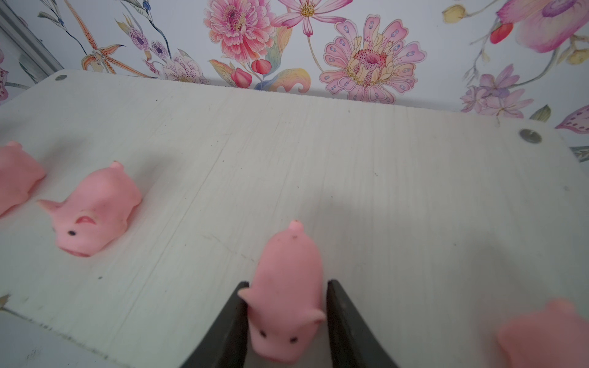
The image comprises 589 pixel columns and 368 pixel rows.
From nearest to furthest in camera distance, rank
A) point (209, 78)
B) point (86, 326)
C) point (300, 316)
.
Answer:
point (300, 316) < point (86, 326) < point (209, 78)

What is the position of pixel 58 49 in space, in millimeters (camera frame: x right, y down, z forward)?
(-517, -267, 463)

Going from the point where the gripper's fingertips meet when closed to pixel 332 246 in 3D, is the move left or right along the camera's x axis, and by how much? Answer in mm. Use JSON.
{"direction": "right", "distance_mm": 24}

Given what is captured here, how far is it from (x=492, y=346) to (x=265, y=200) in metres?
0.120

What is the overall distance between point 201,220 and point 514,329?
151 millimetres

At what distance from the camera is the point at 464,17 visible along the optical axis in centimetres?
25.3

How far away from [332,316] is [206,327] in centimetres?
5.8

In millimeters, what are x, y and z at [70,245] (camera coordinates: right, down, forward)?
(-111, 33, 105)

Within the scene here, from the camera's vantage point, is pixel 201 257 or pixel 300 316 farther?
pixel 201 257

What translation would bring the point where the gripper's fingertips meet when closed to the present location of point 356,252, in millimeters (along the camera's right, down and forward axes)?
(36, -13, 15)

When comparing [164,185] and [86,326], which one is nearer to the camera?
[86,326]

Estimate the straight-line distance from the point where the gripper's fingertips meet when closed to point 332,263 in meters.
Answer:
0.027

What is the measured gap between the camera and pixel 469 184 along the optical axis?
0.421 ft

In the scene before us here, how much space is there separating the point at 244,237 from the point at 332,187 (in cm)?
6.3

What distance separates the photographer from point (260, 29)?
326 mm

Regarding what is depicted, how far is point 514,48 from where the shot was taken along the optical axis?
0.262 m

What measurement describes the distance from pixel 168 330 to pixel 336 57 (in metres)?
0.362

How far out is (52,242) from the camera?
0.123 metres

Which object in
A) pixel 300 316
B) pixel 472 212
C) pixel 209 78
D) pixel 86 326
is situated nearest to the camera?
pixel 300 316

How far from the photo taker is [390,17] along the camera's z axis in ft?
0.892

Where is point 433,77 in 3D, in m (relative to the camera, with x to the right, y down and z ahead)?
(0.222, -0.140, 0.313)

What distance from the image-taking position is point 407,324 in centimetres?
9.1

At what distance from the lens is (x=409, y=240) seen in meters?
0.112

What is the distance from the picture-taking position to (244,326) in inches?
3.27

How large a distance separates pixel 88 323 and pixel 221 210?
77 millimetres

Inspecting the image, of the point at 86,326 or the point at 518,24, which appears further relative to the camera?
the point at 518,24

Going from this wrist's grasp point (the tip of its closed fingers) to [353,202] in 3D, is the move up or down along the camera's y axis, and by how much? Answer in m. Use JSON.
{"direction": "up", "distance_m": 0.035}
